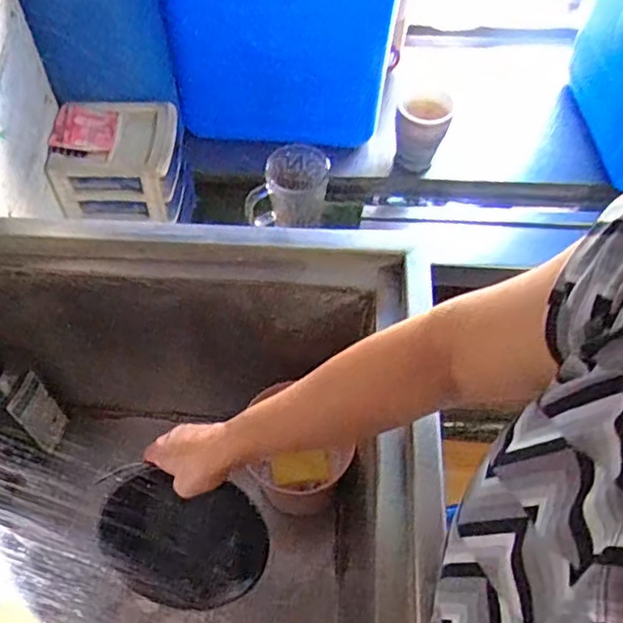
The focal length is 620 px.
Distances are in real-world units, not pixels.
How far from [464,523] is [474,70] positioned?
1.140 m

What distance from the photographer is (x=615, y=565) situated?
0.248 metres

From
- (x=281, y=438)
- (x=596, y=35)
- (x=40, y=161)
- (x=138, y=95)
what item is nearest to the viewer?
(x=281, y=438)

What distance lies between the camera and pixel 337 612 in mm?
878

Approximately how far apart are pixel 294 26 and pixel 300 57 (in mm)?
58

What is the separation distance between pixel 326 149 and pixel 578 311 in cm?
84.2

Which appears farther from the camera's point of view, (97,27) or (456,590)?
(97,27)

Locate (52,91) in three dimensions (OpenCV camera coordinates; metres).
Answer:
(-0.371, -0.313, 0.886)

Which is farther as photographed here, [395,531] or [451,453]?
[451,453]

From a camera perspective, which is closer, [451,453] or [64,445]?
[451,453]

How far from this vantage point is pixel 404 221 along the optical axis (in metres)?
1.050

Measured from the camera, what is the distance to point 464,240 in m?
1.063

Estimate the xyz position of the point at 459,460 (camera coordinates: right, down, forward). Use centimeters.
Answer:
(15.8, 16.2, 67.3)

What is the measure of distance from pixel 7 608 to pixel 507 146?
1.422 meters

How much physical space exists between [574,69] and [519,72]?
11.3 centimetres

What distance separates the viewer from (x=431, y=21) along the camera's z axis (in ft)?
5.300

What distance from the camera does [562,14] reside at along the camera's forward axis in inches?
59.53

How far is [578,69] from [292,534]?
0.973m

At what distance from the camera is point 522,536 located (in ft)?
1.026

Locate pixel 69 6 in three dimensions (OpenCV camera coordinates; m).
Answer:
(-0.332, -0.416, 0.859)

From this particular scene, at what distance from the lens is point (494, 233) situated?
1059 mm

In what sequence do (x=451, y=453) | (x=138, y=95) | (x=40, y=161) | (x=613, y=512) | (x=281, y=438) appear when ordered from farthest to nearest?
(x=138, y=95)
(x=40, y=161)
(x=451, y=453)
(x=281, y=438)
(x=613, y=512)

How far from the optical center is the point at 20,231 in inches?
26.25
